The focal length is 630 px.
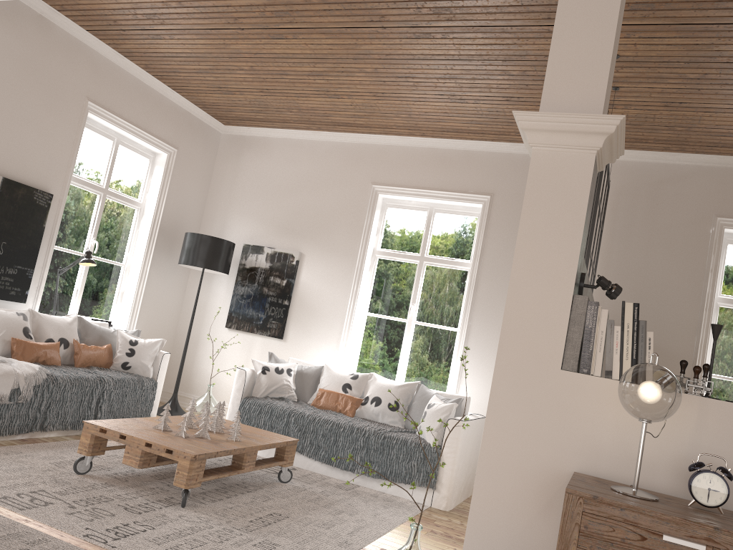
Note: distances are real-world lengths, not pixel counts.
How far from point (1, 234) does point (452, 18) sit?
3.65 metres

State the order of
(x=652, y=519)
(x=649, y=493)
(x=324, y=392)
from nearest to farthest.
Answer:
(x=652, y=519)
(x=649, y=493)
(x=324, y=392)

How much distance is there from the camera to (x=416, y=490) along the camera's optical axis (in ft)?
14.9

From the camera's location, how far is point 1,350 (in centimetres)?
433

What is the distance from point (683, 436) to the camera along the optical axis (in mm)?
2065

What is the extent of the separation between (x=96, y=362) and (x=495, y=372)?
3.71m

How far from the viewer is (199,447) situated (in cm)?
349

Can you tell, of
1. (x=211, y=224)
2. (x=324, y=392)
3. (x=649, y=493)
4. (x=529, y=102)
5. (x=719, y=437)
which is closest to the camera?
(x=649, y=493)

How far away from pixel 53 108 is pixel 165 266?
1.99 meters

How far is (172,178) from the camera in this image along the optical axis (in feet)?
21.4

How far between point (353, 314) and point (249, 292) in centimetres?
118

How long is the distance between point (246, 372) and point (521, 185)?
2960 millimetres

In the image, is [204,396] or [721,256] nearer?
[721,256]

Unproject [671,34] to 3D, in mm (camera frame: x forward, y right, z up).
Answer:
(3614, 1738, 1371)

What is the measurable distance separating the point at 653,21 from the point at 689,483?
2683 millimetres

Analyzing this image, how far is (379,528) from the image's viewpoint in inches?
145

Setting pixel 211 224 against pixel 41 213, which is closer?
pixel 41 213

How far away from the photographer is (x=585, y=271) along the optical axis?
2.66m

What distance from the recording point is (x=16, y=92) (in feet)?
15.8

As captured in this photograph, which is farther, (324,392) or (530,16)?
(324,392)

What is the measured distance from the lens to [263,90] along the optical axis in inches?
227

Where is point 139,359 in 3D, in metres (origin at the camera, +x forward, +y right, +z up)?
(5.15, -1.84, -0.68)

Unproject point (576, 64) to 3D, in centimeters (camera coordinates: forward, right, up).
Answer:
(240, 79, 79)
